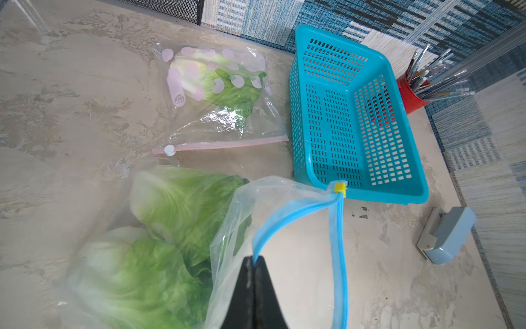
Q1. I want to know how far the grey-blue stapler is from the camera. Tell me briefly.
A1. Close to 400 mm.

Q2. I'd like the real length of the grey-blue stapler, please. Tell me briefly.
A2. Roughly 144 mm.

